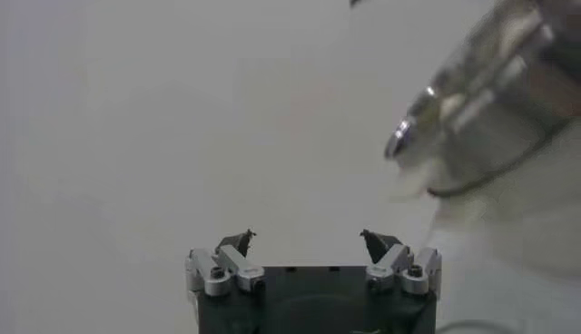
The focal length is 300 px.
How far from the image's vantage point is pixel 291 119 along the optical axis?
493 mm

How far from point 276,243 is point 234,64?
30.7cm

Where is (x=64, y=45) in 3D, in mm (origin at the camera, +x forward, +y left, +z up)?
(533, 405, 226)

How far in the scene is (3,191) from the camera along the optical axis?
20.91 inches

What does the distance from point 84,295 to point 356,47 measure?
0.632 meters

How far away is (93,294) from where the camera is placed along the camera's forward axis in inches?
20.61

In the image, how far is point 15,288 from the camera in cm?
53.1

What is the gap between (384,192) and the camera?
470 millimetres

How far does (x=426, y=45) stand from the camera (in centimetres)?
47.1

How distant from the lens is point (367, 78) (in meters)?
0.481

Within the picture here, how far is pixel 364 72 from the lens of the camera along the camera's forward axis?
48.2 centimetres

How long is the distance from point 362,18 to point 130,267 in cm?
57.5

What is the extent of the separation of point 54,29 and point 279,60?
413 mm

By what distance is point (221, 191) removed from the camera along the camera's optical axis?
1.652 ft

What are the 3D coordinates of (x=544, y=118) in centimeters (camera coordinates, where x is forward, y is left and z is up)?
(24.9, -21.3, 4.5)

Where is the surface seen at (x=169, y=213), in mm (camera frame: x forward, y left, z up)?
(511, 208, -71)

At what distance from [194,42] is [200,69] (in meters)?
0.049

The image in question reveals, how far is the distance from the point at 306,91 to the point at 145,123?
0.929 ft
